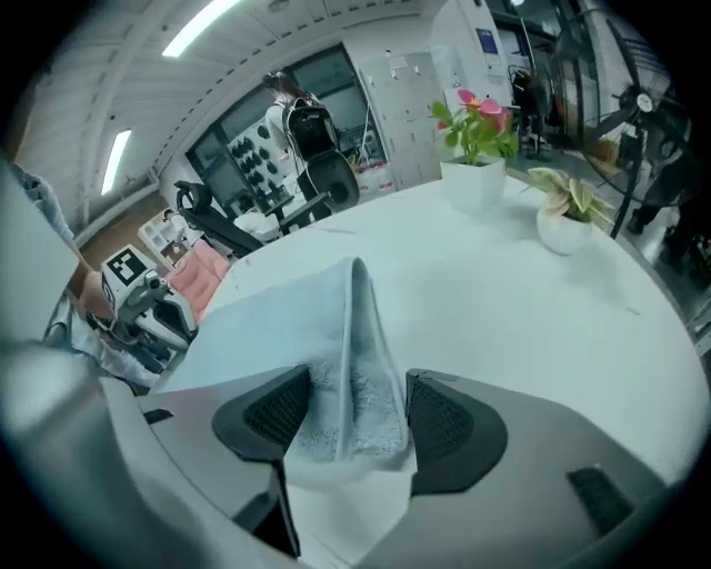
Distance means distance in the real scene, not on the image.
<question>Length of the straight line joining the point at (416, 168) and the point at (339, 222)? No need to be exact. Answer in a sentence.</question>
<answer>It's about 244 centimetres.</answer>
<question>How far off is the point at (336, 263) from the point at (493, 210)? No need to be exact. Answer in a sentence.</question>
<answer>It comes to 23 centimetres.</answer>
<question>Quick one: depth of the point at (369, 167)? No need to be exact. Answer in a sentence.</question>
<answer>Its depth is about 220 centimetres.</answer>
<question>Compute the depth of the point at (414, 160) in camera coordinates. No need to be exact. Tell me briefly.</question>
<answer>Close to 192 centimetres.</answer>
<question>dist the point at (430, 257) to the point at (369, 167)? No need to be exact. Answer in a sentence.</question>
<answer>They're about 270 centimetres apart.</answer>
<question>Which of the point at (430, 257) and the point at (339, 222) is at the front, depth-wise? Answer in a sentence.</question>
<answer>That's the point at (430, 257).</answer>
